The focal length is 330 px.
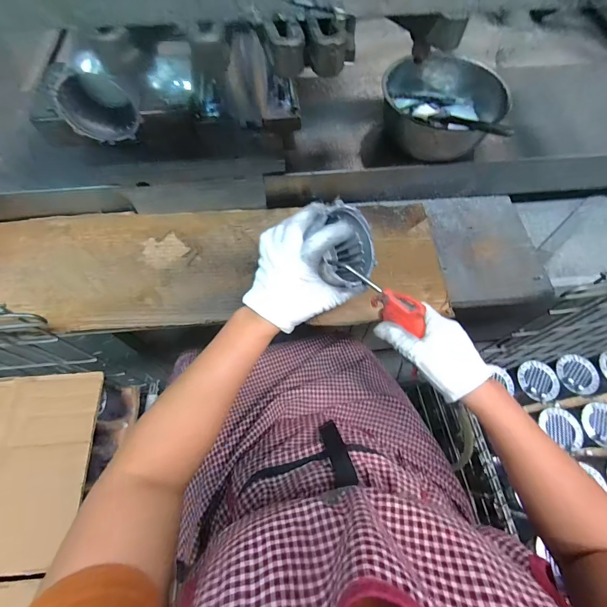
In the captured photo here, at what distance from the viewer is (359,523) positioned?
228 millimetres

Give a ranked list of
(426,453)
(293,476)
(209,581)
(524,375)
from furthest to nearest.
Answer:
(524,375) > (426,453) > (293,476) > (209,581)

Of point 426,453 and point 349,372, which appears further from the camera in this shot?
point 349,372

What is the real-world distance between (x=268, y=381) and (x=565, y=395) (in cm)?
63.2

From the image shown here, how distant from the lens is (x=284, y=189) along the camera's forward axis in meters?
0.56

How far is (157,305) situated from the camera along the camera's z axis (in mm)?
480

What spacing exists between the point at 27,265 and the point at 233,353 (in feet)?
1.32

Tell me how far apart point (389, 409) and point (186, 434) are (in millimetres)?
333

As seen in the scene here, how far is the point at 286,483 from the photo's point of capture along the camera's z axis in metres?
0.41

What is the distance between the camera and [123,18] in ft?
0.89

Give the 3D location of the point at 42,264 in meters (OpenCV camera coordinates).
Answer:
(-0.409, -0.061, 0.521)

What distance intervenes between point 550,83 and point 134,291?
0.84 m

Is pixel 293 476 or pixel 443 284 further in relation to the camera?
pixel 443 284

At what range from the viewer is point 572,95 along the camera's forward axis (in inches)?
24.60

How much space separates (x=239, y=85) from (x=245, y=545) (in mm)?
516

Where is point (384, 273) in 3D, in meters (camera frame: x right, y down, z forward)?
(0.124, -0.046, 0.510)

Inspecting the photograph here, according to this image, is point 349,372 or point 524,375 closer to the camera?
point 349,372

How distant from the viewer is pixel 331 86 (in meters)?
0.63

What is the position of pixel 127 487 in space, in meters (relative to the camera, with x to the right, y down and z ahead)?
(-0.148, 0.155, 0.281)

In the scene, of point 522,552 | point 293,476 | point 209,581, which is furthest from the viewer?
point 293,476

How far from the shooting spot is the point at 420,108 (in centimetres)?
53.4

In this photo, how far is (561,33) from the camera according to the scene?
2.979ft

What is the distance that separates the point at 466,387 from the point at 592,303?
29.3cm
